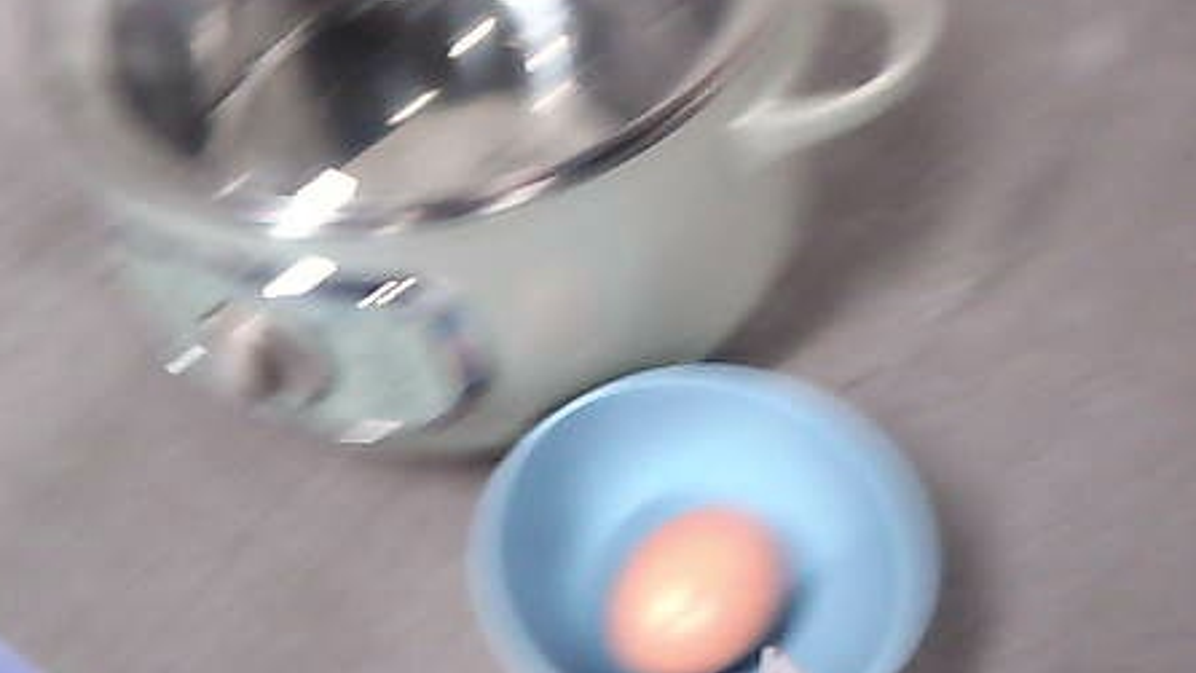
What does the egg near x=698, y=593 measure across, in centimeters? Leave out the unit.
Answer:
6.0
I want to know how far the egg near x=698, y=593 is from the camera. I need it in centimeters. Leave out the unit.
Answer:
35.0
